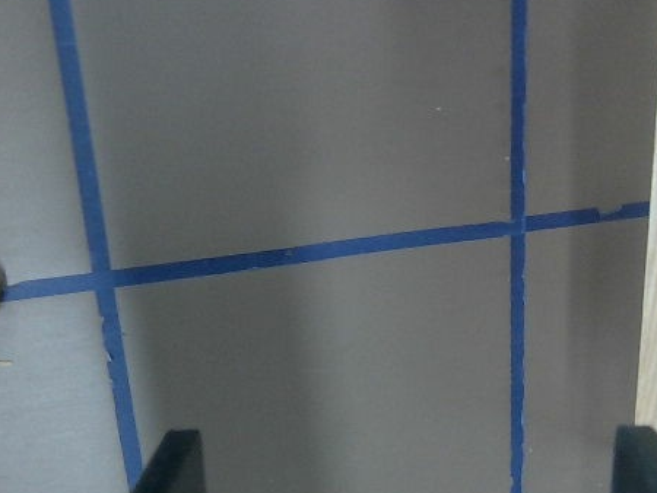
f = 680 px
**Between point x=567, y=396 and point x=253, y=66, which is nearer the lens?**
Point x=253, y=66.

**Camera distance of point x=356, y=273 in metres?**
0.411 m.

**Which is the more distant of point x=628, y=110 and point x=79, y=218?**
Point x=628, y=110.

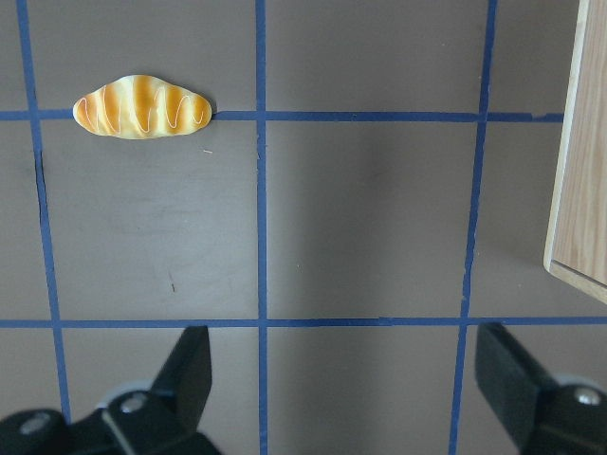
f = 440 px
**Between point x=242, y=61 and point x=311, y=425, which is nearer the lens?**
Point x=242, y=61.

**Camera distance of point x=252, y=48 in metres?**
0.446 m.

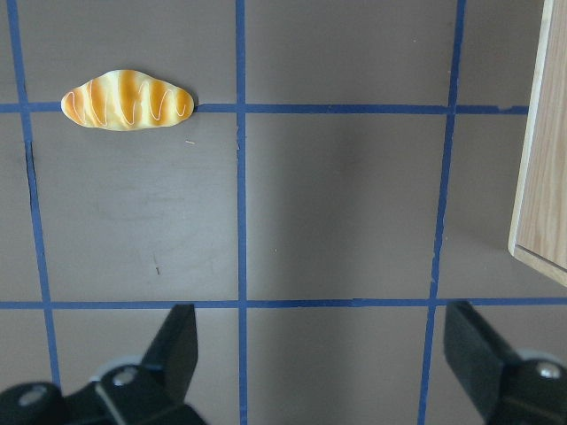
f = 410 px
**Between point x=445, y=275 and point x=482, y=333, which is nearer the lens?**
Point x=482, y=333.

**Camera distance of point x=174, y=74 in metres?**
0.437 m.

